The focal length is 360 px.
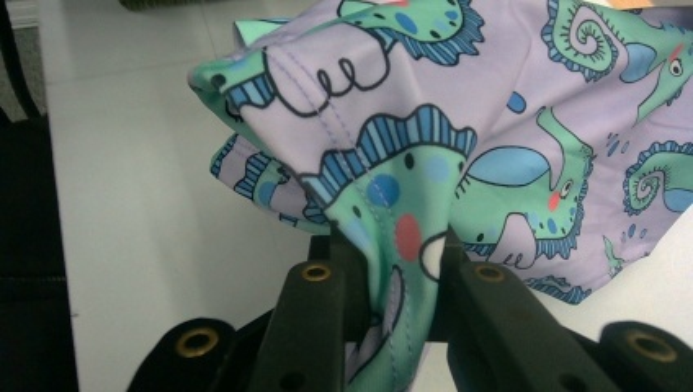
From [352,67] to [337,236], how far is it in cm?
3.7

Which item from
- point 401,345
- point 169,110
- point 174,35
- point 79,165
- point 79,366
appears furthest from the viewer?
point 174,35

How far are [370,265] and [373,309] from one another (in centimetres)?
1.0

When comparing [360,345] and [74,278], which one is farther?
[74,278]

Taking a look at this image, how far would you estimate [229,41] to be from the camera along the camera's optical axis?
0.26 meters

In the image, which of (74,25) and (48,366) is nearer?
(48,366)

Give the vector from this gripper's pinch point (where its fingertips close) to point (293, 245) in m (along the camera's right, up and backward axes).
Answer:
(-0.040, -0.024, -0.099)

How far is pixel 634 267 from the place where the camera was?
0.24 metres

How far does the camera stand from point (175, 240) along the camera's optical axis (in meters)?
0.20

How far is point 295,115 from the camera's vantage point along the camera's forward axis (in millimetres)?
73

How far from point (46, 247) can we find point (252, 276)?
0.12 metres

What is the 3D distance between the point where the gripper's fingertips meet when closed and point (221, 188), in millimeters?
135

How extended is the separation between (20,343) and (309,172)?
206mm

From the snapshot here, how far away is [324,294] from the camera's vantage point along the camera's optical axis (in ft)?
0.21

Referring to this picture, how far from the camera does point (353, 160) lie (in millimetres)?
79

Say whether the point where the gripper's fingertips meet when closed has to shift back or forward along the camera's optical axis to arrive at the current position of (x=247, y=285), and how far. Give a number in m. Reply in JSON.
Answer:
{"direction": "forward", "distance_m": 0.087}

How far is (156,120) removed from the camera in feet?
0.74

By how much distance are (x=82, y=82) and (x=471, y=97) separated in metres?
0.25

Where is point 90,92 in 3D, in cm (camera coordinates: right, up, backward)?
(-16.3, 6.6, -22.5)

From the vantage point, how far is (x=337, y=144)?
3.05 inches

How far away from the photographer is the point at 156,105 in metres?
0.23

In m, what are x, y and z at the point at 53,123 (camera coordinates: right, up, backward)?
(-0.178, 0.044, -0.214)

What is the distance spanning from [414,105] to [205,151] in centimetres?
17.7

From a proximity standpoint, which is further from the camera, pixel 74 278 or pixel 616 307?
pixel 616 307

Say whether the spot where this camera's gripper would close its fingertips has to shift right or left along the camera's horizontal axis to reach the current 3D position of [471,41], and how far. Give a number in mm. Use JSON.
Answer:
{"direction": "right", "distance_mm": 22}

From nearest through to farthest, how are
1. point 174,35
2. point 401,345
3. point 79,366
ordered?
point 401,345 → point 79,366 → point 174,35

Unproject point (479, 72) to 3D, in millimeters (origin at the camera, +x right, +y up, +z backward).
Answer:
(33, 30, -86)
